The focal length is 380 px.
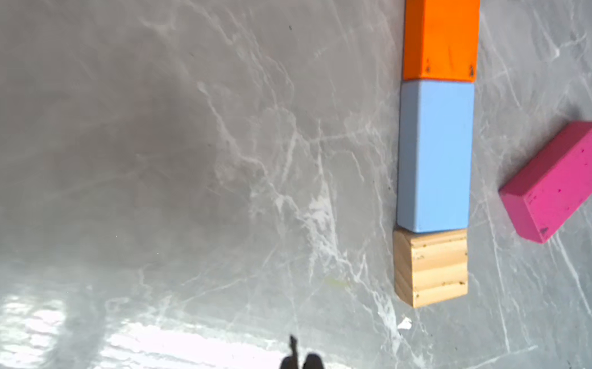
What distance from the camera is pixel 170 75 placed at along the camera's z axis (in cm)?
13.7

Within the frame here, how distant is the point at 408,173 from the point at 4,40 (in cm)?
15.2

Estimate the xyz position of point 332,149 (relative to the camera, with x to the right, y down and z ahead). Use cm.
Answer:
(1.6, -1.4, 16.1)

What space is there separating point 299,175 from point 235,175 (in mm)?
27

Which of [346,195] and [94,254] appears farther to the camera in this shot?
[346,195]

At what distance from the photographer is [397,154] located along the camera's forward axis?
17.1cm

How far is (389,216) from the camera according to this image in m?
0.175

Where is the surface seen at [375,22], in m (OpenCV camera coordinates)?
(0.034, -0.065, 0.159)

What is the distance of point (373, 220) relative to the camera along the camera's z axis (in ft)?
0.564

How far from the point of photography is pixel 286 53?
14.9 centimetres

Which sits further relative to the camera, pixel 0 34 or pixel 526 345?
pixel 526 345

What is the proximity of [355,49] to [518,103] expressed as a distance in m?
0.095

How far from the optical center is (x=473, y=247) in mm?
193

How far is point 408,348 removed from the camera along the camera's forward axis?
0.188 metres

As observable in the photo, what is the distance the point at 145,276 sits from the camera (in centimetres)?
14.4

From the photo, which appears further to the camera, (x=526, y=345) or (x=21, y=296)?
(x=526, y=345)

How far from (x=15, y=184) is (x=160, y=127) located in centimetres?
4.8

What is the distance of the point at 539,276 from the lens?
211mm

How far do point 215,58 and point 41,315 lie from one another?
0.103 meters

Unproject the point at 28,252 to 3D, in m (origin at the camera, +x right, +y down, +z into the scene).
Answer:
(-0.089, 0.021, 0.131)

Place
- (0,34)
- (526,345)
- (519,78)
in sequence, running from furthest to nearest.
(526,345) > (519,78) > (0,34)

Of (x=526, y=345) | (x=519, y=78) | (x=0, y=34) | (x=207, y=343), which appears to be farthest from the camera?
(x=526, y=345)

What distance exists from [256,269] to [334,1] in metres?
0.107
